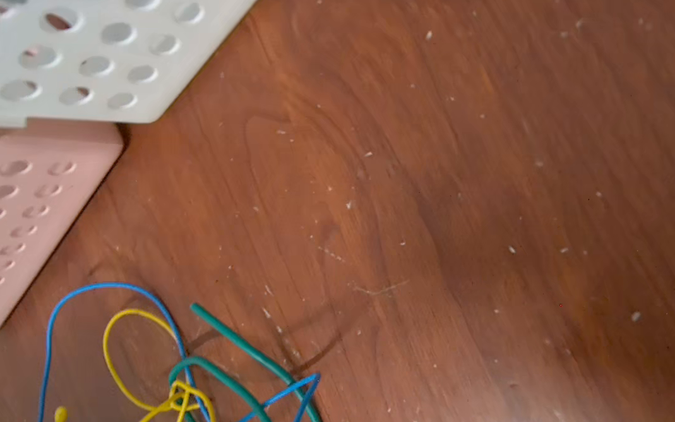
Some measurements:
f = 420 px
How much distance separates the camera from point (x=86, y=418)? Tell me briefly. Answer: About 23.9 centimetres.
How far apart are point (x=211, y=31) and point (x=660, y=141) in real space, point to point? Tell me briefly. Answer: 14.2 centimetres or so.
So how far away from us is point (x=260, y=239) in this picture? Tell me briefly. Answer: Depth: 16.5 centimetres.
